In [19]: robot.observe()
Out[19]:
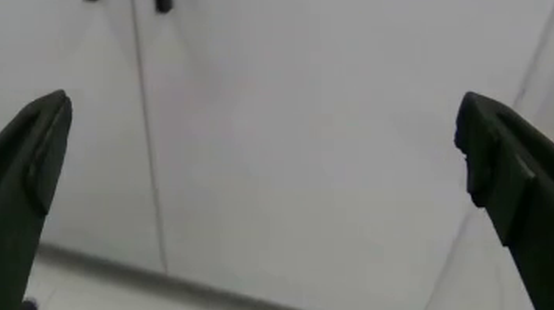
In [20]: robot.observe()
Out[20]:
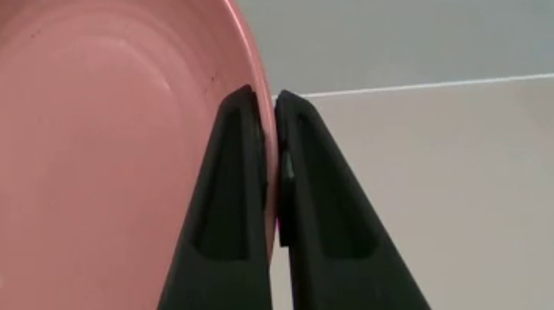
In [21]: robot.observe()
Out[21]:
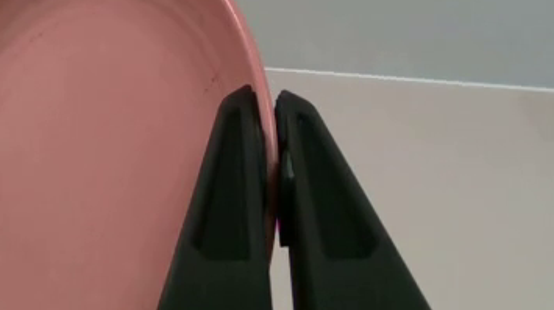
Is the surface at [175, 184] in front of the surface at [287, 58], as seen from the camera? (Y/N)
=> Y.
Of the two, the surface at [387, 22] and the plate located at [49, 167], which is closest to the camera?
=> The nearer one is the plate located at [49, 167].
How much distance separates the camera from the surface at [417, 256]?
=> Around 0.464 m.
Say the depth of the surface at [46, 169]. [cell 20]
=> 0.160 m, roughly.
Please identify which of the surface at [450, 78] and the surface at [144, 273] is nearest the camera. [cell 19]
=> The surface at [450, 78] is nearer.
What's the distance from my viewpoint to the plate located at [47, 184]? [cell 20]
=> 0.159 m from the camera.
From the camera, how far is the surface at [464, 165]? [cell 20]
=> The depth is 0.548 m.
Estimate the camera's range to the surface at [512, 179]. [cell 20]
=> Somewhere near 0.514 m.
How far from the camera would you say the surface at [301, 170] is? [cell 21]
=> 0.098 m, roughly.
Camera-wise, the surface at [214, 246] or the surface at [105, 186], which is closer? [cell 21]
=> Going with the surface at [214, 246].
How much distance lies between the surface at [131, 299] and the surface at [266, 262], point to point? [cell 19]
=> My estimate is 0.294 m.
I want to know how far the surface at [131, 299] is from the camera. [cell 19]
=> It's roughly 0.887 m from the lens.
